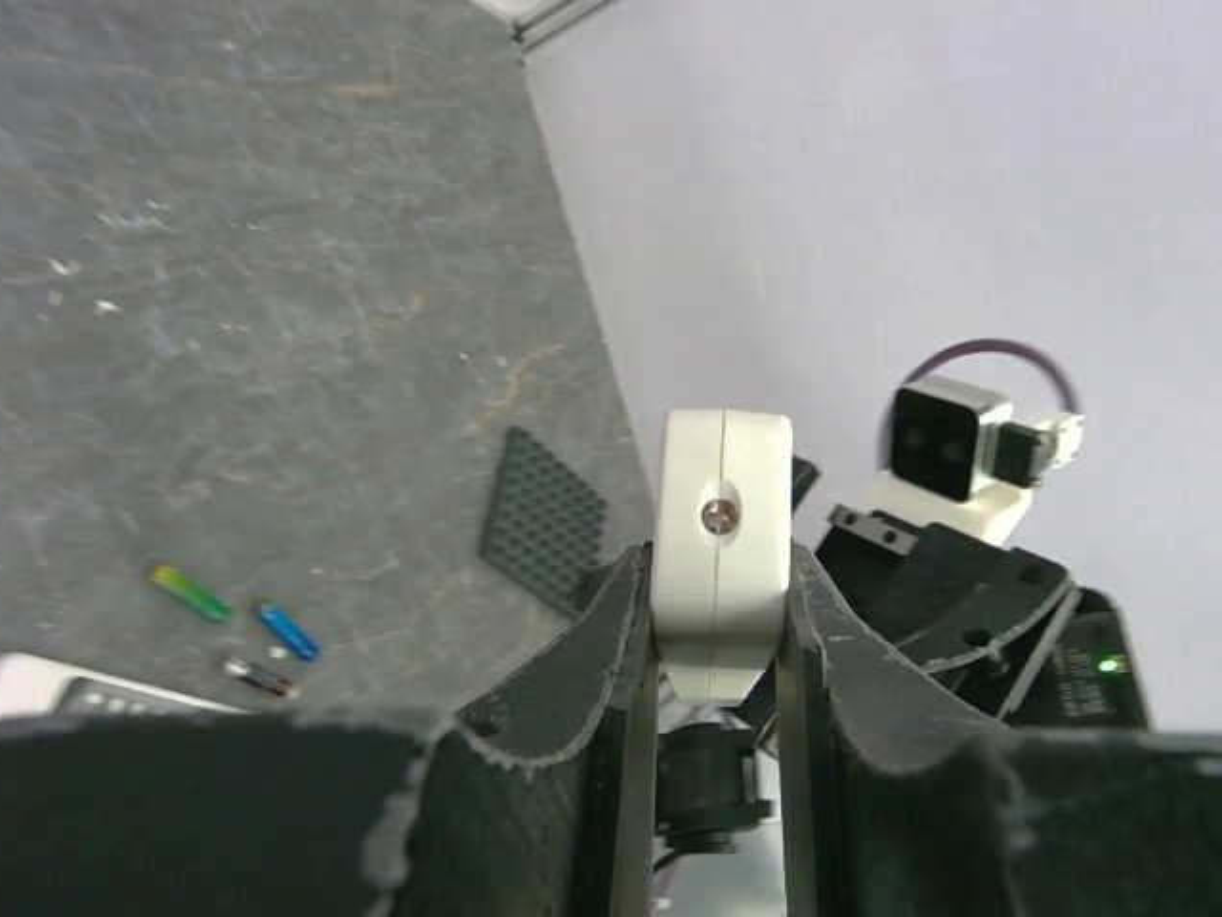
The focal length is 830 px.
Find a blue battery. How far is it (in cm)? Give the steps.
Location: (287, 627)
Edge pixels: (261, 604), (315, 658)
Apparent size = sqrt((315 - 261)**2 + (658 - 604)**2) = 76 px
Real size ~ 4.3 cm
Distance from the camera = focal length * real size / apparent size = 830 * 4.3 / 76 = 47.0 cm
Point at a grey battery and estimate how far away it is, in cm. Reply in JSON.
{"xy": [258, 673], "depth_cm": 43.9}
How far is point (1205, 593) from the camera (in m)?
0.76
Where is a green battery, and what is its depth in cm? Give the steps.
Location: (189, 595)
Edge pixels: (154, 567), (228, 621)
Apparent size = sqrt((228 - 154)**2 + (621 - 567)**2) = 92 px
Real size ~ 4.5 cm
Distance from the camera = focal length * real size / apparent size = 830 * 4.5 / 92 = 40.6 cm
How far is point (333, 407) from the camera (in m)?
0.54
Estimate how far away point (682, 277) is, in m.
0.91
